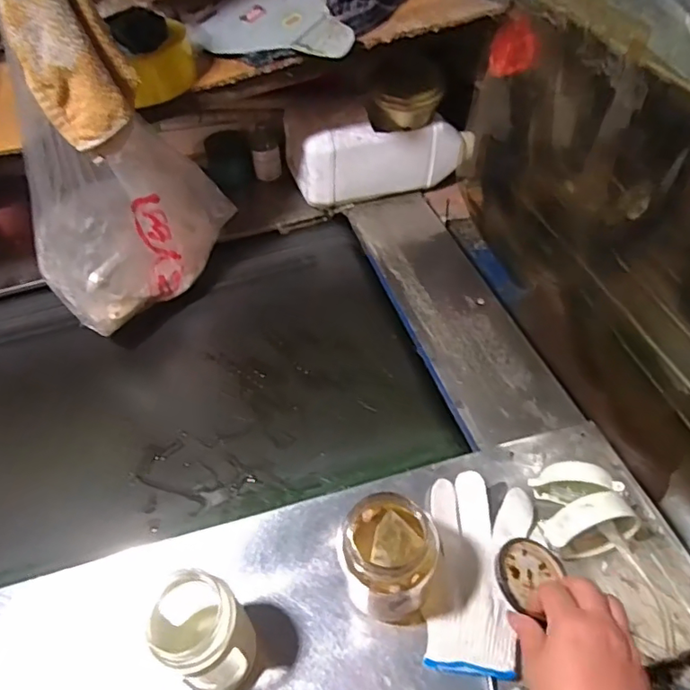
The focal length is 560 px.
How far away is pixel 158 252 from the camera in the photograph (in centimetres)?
74.5

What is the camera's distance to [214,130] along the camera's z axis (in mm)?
993

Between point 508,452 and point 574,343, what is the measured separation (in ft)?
0.811

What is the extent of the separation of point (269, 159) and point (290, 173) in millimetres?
47

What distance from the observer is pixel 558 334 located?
803 mm

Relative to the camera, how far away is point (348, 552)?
0.464 meters

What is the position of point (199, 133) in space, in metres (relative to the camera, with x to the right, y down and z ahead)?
(-0.263, -0.380, 0.982)

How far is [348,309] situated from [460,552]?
37.5cm

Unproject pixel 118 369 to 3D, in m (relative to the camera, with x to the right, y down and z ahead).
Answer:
(-0.328, 0.035, 0.783)

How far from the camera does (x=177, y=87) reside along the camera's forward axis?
2.202 feet

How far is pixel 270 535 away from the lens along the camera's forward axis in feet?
1.848

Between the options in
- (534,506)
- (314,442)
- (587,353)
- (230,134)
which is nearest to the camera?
(534,506)

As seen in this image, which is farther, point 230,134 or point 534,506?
point 230,134

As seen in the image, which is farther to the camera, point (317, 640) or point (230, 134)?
point (230, 134)

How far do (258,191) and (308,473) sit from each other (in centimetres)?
57.9

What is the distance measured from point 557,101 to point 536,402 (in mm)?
372

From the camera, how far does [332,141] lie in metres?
0.840

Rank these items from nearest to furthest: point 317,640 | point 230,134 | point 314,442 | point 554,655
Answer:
point 554,655 → point 317,640 → point 314,442 → point 230,134

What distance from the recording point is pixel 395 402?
2.254 feet

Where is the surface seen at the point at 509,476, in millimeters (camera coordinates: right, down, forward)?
(171, 138, 601)

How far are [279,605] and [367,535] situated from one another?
0.396 ft

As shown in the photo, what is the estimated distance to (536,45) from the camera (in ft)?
2.360

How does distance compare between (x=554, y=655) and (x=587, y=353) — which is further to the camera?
(x=587, y=353)
